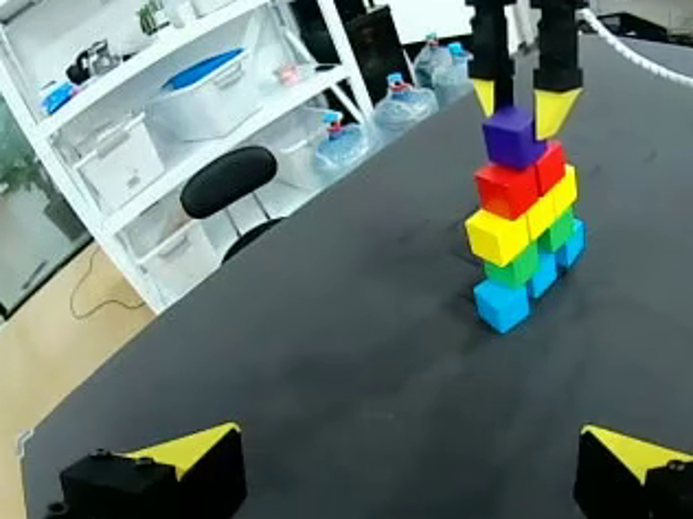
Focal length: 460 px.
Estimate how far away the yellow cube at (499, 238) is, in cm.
33.2
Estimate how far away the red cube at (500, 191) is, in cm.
31.5
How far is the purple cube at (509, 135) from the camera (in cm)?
30.2
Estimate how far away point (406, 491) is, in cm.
27.7
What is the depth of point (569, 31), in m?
0.233
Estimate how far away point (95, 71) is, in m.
1.158
